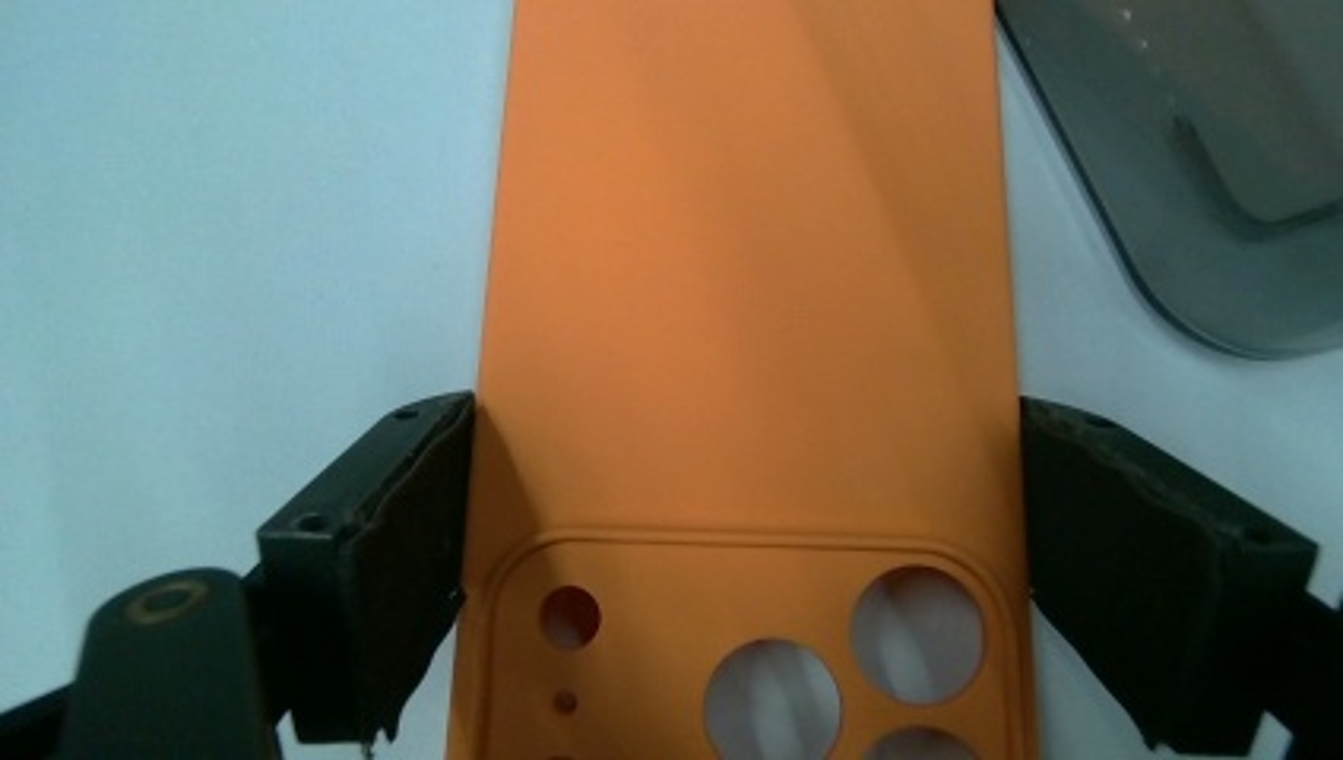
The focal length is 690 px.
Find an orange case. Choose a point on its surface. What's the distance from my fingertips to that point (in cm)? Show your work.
Where the fingertips would meet: pixel (724, 419), depth ≈ 11.2 cm
Orange case: pixel (749, 422), depth ≈ 8.0 cm
Ahead = object depth − fingertip depth = 8.0 − 11.2 = -3.2 cm
Right of the fingertips ≈ 0.0 cm
Down from the fingertips ≈ -0.2 cm
Distance = √(ahead² + right² + down²) = √((-3.2)² + 0.0² + (-0.2)²) = 3.2 cm
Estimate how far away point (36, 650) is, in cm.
9.8
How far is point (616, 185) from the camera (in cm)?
8.8
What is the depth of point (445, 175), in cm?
11.2
